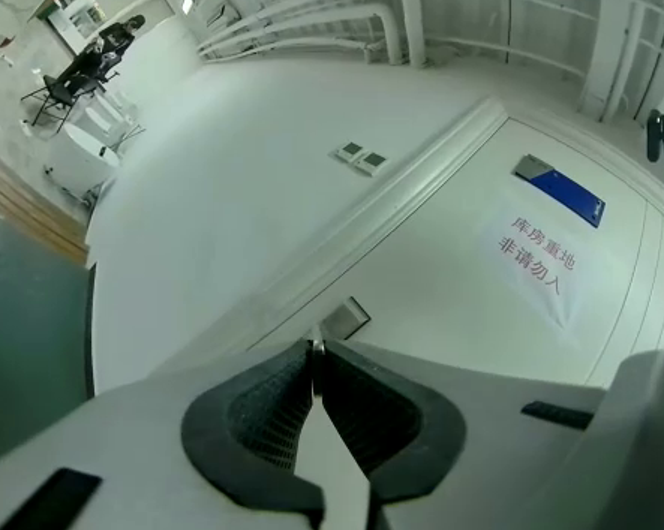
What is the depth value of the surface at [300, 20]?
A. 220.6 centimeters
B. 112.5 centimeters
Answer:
B
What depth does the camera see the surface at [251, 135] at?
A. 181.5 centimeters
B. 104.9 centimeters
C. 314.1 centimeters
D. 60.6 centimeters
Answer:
B
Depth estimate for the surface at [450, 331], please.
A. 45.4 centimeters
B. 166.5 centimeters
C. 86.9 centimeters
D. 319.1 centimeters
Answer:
A
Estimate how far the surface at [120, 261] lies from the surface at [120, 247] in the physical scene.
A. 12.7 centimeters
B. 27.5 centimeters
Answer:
A
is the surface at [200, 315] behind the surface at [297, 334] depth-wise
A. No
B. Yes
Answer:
B
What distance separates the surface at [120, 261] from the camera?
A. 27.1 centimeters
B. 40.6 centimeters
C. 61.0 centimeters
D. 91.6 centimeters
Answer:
D
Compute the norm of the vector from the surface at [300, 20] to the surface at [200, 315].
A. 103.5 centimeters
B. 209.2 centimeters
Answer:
B
